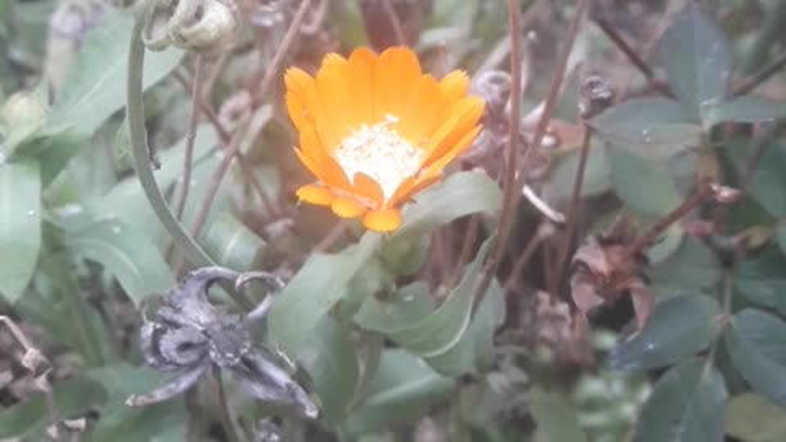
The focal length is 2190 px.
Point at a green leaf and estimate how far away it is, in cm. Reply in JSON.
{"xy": [433, 326], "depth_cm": 49.7}
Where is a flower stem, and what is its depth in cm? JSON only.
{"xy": [146, 161], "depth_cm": 46.6}
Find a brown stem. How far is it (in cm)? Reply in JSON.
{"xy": [573, 202], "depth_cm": 54.4}
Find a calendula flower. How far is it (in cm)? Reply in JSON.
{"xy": [377, 131], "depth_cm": 51.9}
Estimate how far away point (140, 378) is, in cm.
52.0
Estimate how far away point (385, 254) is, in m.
0.500
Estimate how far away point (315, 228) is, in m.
0.579
